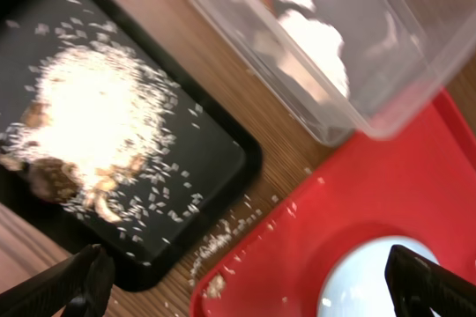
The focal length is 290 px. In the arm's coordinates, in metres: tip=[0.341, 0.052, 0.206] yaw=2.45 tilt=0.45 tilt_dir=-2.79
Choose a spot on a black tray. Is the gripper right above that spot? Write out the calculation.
Black tray: pixel (215, 152)
Where the gripper would land: (201, 175)
Offset right in the image ≈ 0.015 m
Offset up in the image ≈ 0.024 m
Image right, in the arm's axes = (cos(yaw), sin(yaw)) = (cos(2.45), sin(2.45)) = (-0.770, 0.638)
Image up, in the arm's axes = (-sin(yaw), cos(yaw)) = (-0.638, -0.770)
Move = offset right × image right + offset up × image up = 0.015 × (-0.770, 0.638) + 0.024 × (-0.638, -0.770) = (-0.027, -0.009) m
Target = tip + move = (0.341, 0.052) + (-0.027, -0.009) = (0.314, 0.043) m
Length of the move = √((-0.027)² + (-0.009)²) = 0.028 m
Lined up (within 0.02 m)? 0.028 ≥ 0.02, so no
